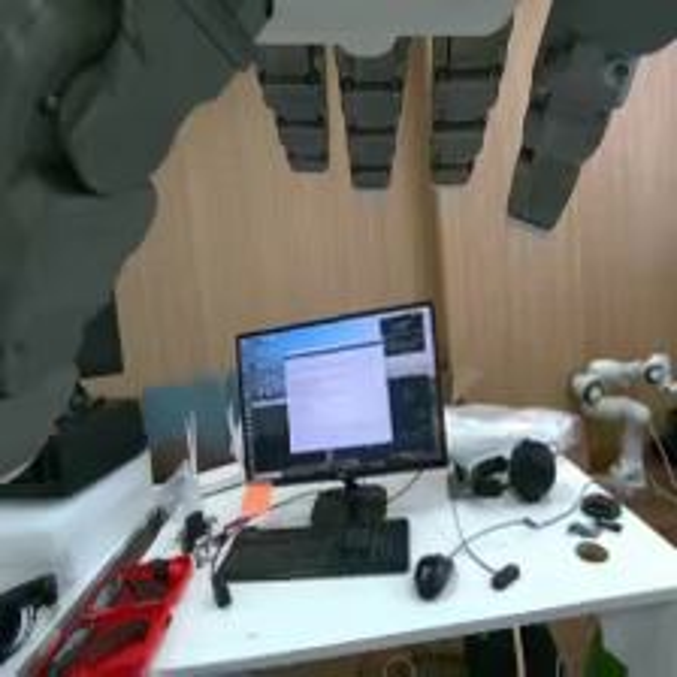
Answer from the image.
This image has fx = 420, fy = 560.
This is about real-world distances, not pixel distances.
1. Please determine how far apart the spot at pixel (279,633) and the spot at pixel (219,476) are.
761 mm
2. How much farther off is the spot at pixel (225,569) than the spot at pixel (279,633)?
177 mm
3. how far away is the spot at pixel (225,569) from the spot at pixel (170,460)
1804 mm
